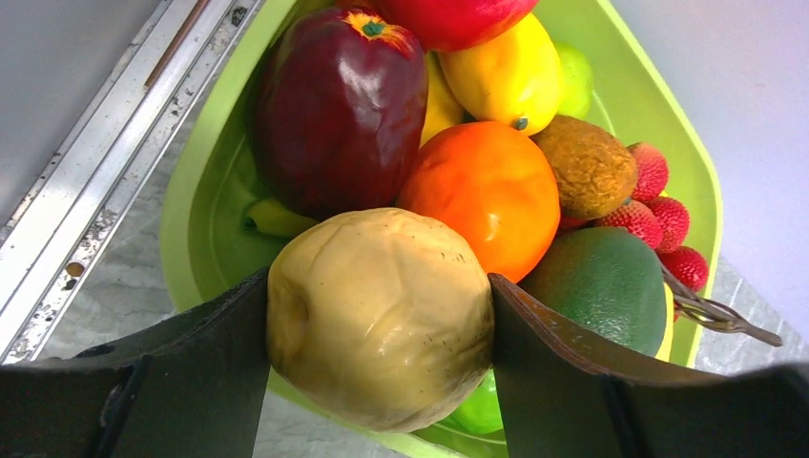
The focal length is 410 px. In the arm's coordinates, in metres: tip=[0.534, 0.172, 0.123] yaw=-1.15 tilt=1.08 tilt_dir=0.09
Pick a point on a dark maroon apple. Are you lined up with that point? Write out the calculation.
Dark maroon apple: at (339, 106)
Where the gripper would land if lowered vertically: (386, 279)
Gap right in the image ≈ -0.020 m
Gap up in the image ≈ 0.061 m
Image right, in the arm's axes = (cos(yaw), sin(yaw)) = (cos(-1.15), sin(-1.15)) = (0.408, -0.913)
Image up, in the arm's axes = (-sin(yaw), cos(yaw)) = (0.913, 0.408)
Move = gap right × image right + gap up × image up = -0.020 × (0.408, -0.913) + 0.061 × (0.913, 0.408) = (0.048, 0.043) m
Goal = tip + move = (0.534, 0.172) + (0.048, 0.043) = (0.582, 0.215) m
Length of the move = √(0.048² + 0.043²) = 0.064 m
Lined up (within 0.02 m)? 0.064 ≥ 0.02, so no
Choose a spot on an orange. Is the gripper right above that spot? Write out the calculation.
Orange: at (482, 191)
Where the gripper would land if lowered vertically: (386, 279)
Gap right in the image ≈ 0.041 m
Gap up in the image ≈ 0.036 m
Image right, in the arm's axes = (cos(yaw), sin(yaw)) = (cos(-1.15), sin(-1.15)) = (0.408, -0.913)
Image up, in the arm's axes = (-sin(yaw), cos(yaw)) = (0.913, 0.408)
Move = gap right × image right + gap up × image up = 0.041 × (0.408, -0.913) + 0.036 × (0.913, 0.408) = (0.050, -0.023) m
Goal = tip + move = (0.534, 0.172) + (0.050, -0.023) = (0.584, 0.149) m
Length of the move = √(0.050² + (-0.023)²) = 0.055 m
Lined up (within 0.02 m)? 0.055 ≥ 0.02, so no
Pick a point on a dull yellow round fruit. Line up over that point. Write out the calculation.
Dull yellow round fruit: at (372, 287)
Where the gripper would land if lowered vertically: (386, 279)
Gap right in the image ≈ -0.021 m
Gap up in the image ≈ -0.001 m
Image right, in the arm's axes = (cos(yaw), sin(yaw)) = (cos(-1.15), sin(-1.15)) = (0.408, -0.913)
Image up, in the arm's axes = (-sin(yaw), cos(yaw)) = (0.913, 0.408)
Move = gap right × image right + gap up × image up = -0.021 × (0.408, -0.913) + (-0.001) × (0.913, 0.408) = (-0.009, 0.019) m
Goal = tip + move = (0.534, 0.172) + (-0.009, 0.019) = (0.525, 0.191) m
Length of the move = √((-0.009)² + 0.019²) = 0.021 m
Lined up before moving (within 0.02 m)? 0.021 ≥ 0.02, so no
